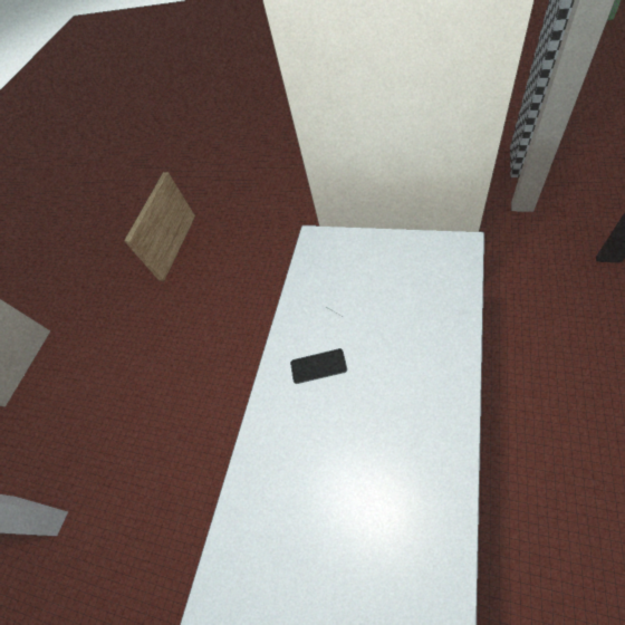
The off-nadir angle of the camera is 33°.
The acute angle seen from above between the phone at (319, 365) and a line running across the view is 10°.
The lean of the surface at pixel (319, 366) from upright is 90°.
